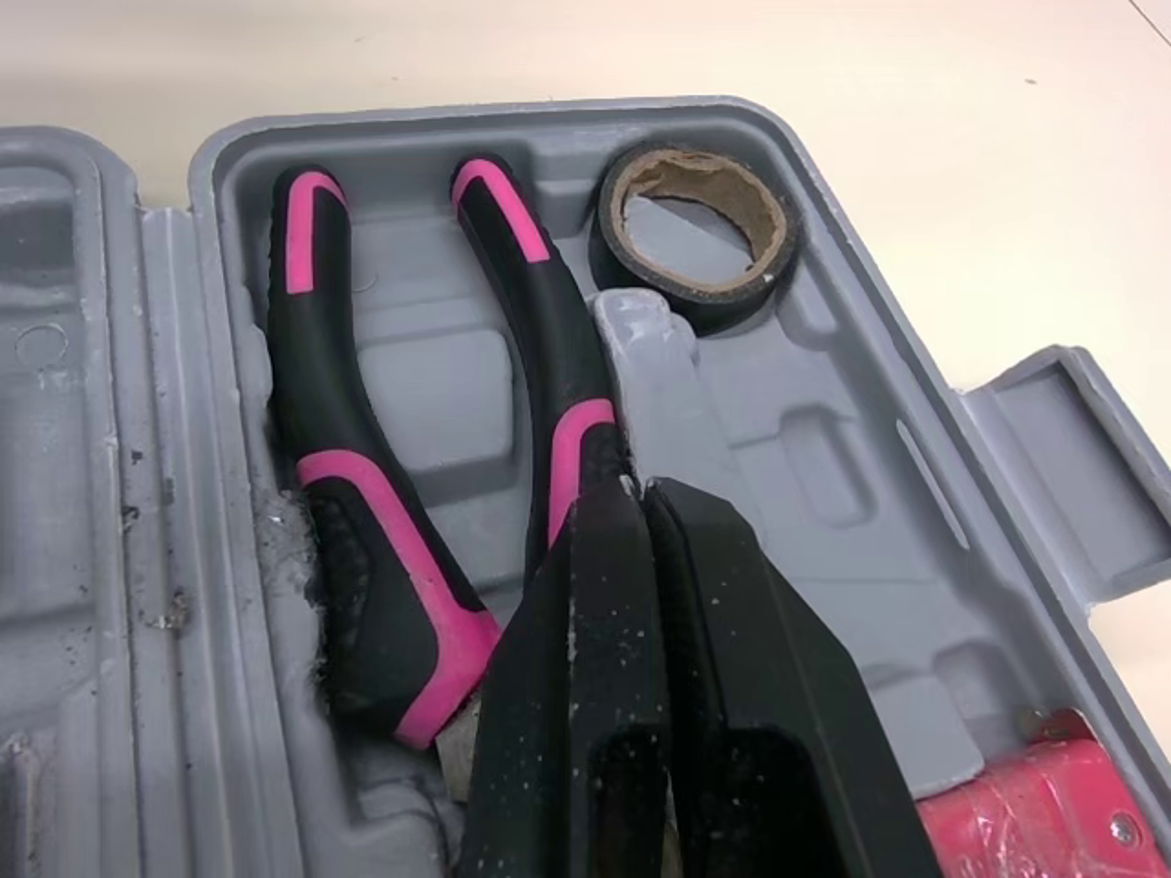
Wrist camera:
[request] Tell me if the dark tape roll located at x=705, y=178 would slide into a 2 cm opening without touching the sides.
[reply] No.
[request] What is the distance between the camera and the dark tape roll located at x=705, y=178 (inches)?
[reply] Roughly 5.9 in.
